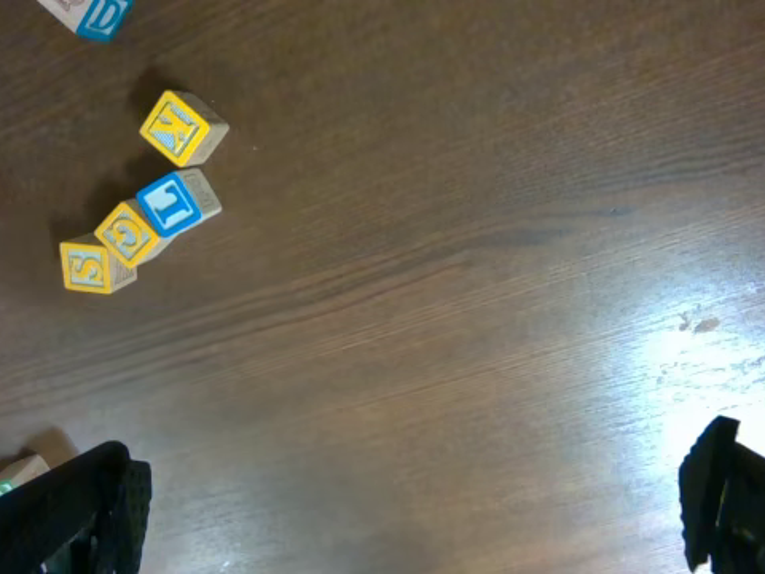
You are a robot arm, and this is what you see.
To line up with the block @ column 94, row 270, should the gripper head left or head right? Left
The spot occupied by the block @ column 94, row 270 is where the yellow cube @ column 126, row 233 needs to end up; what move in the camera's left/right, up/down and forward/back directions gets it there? Left by 2.5cm; down by 2.2cm; forward by 1.0cm
